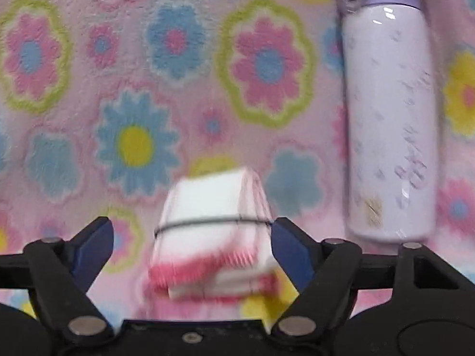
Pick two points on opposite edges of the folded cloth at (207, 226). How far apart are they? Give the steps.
True size ≈ 8.0 cm
Opposite edges: (201, 176), (216, 299)
Size in pixels = √((216 − 201)² + (299 − 176)²) = 124 px
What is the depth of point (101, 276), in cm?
24.7
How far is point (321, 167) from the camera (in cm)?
24.5
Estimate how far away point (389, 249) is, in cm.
21.6
